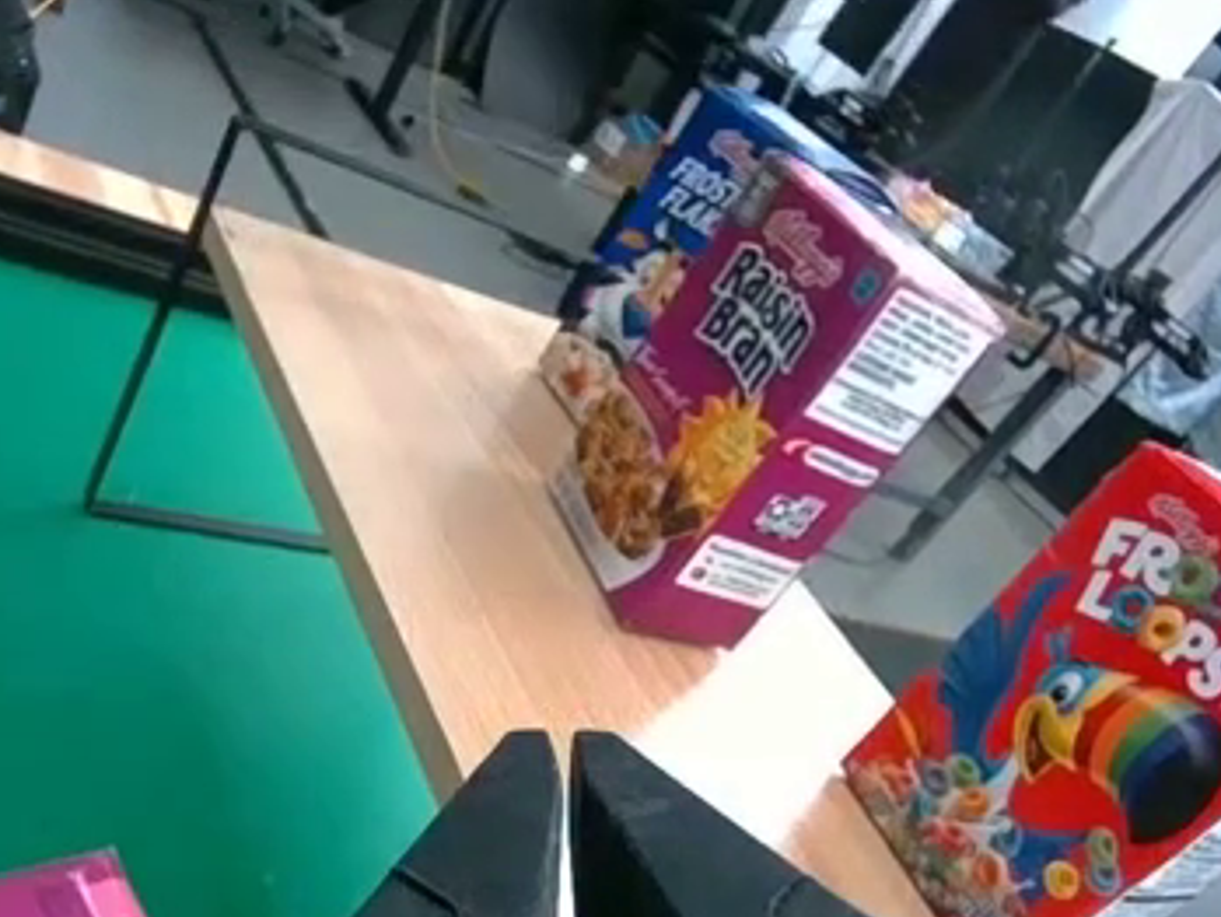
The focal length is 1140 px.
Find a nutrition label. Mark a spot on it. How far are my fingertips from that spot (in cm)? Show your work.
Where the fingertips would meet: at (583, 793), depth ≈ 10.9 cm
Nutrition label: at (921, 344), depth ≈ 28.9 cm
Ahead = object depth − fingertip depth = 28.9 − 10.9 = 18.0 cm
Right of the fingertips ≈ 10.4 cm
Down from the fingertips ≈ -8.4 cm
Straight-line distance = √(ahead² + right² + down²) = √(18.0² + 10.4² + (-8.4)²) = 22.4 cm
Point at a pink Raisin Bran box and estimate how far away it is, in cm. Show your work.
Pixel: (813, 344)
Opposite edges: (604, 585), (897, 228)
Size in pixels = √((897 − 604)² + (585 − 228)²) = 462 px
True size ≈ 12.5 cm
Distance from the camera = focal length × true size / size in pixels = 1140 × 12.5 / 462 = 30.8 cm
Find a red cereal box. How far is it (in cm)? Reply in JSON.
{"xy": [1201, 663], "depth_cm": 24.8}
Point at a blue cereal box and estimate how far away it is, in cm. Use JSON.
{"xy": [729, 131], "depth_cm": 38.1}
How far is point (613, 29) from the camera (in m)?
4.727
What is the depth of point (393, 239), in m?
3.555
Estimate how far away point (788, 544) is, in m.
0.322
